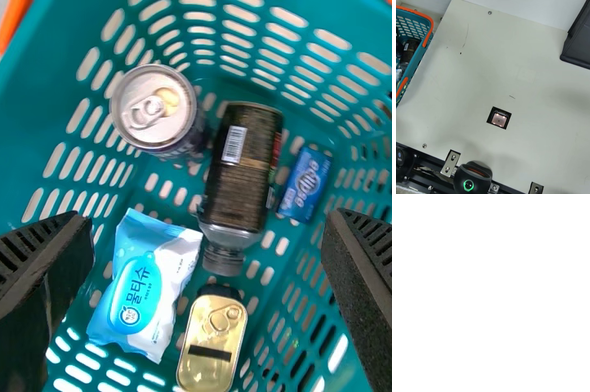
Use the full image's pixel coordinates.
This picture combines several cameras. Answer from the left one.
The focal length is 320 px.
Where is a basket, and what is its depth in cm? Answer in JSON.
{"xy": [50, 78], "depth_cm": 17.5}
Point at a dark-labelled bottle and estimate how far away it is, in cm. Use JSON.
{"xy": [238, 176], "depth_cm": 28.9}
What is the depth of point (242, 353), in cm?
35.1
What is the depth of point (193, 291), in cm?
35.3
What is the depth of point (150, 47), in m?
0.255
